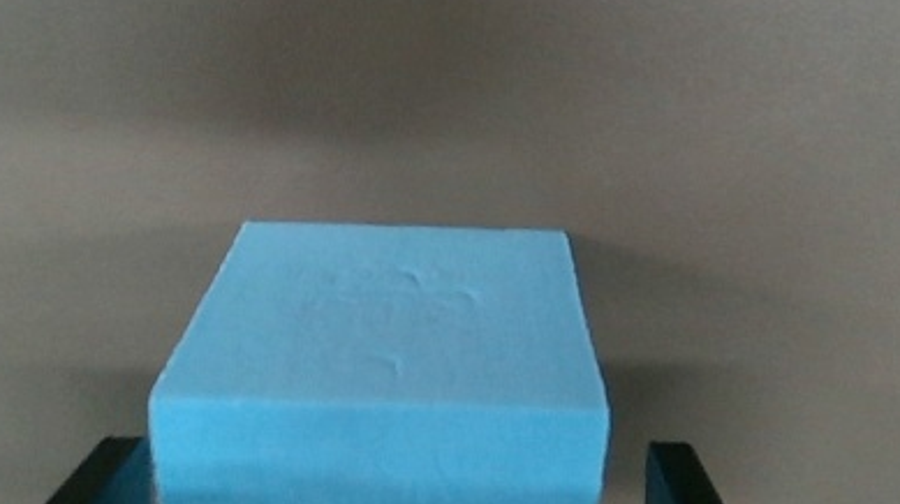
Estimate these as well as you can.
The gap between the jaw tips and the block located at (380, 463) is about 5 cm.
